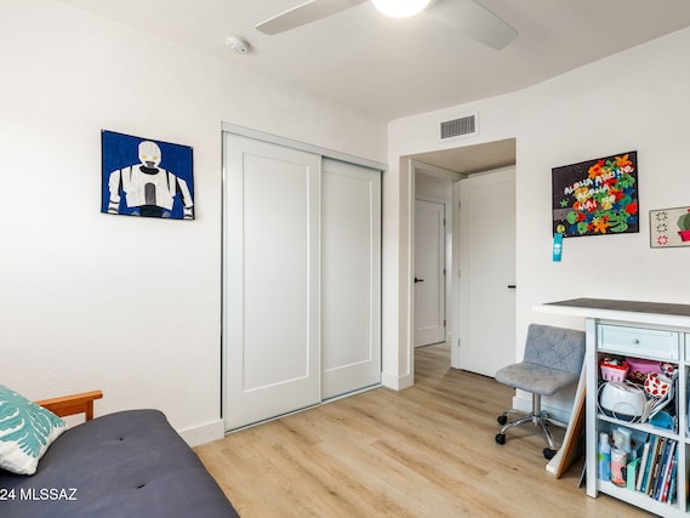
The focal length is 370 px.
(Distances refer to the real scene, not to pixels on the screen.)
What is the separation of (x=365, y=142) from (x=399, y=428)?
2.42 meters

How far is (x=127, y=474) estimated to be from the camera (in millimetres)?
1245

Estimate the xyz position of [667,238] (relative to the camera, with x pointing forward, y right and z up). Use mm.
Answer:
(2122, 1916, 122)

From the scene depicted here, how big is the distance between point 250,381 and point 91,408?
1.08 meters

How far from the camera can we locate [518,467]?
212 cm

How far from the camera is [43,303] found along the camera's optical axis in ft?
6.41

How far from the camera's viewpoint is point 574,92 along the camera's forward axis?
8.29 feet

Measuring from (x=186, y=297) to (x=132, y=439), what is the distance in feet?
3.40

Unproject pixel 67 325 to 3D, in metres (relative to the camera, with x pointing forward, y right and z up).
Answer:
(2.02, -1.47, -0.35)

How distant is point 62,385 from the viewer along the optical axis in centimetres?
200

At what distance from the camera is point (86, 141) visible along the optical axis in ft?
6.79

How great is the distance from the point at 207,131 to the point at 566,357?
9.35 ft

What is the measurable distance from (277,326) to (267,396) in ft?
1.69

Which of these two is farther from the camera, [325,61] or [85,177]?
[325,61]

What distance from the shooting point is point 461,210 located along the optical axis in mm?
4039

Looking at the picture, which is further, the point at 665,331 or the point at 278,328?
the point at 278,328

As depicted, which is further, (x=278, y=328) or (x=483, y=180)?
(x=483, y=180)

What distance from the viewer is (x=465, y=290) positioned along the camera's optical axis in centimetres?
400

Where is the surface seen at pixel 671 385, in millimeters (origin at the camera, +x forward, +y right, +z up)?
(1685, 1540, -595)

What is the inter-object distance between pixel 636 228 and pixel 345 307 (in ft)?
7.21

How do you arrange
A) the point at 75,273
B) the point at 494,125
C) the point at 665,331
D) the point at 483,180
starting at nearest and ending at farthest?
the point at 665,331
the point at 75,273
the point at 494,125
the point at 483,180

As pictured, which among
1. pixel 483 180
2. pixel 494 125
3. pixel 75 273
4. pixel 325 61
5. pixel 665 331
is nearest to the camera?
pixel 665 331

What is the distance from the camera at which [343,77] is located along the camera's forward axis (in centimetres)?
267
